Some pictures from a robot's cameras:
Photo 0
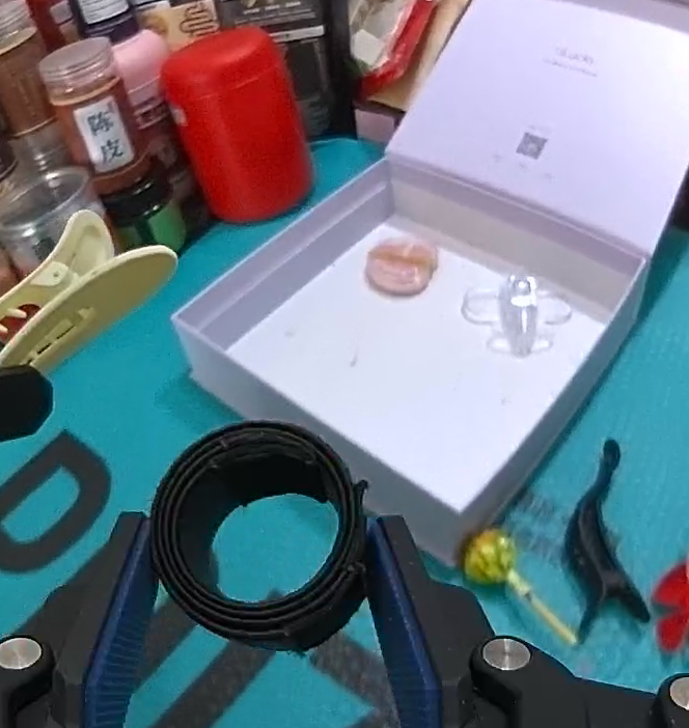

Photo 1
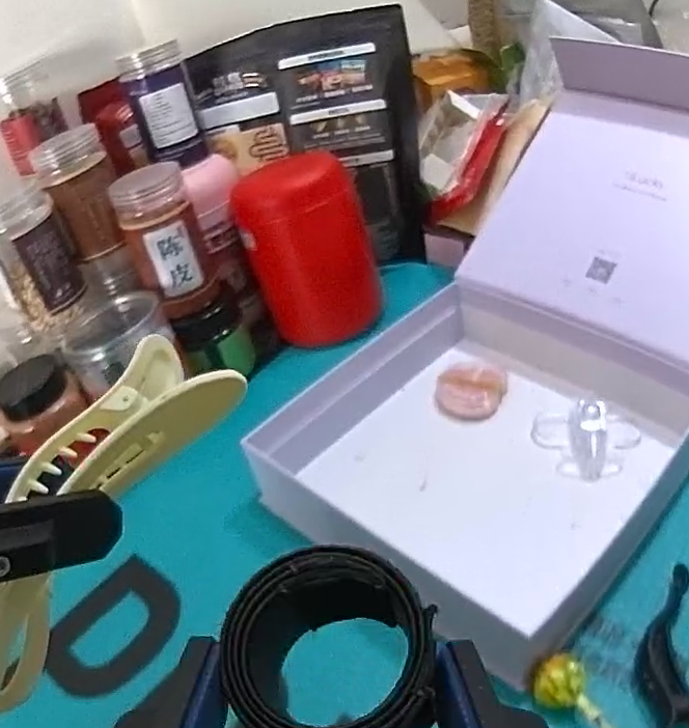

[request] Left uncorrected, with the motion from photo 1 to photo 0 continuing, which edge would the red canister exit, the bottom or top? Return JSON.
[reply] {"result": "top"}
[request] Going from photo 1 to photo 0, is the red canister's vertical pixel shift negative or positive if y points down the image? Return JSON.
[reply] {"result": "negative"}
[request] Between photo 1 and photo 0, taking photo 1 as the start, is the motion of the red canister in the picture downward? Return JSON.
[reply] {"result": "no"}
